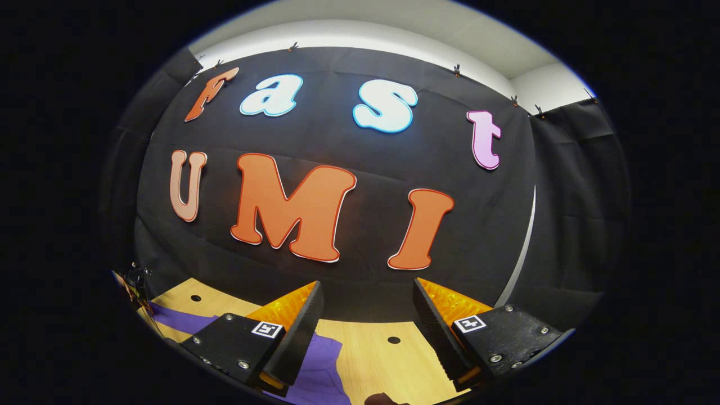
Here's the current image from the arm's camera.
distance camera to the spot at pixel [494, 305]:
61.8 centimetres
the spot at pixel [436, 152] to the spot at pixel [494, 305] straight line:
92.1 centimetres
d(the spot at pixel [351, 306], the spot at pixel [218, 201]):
62.0 centimetres
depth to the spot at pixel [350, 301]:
57.1 centimetres
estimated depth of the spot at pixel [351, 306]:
58.2 centimetres
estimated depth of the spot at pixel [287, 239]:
47.2 centimetres
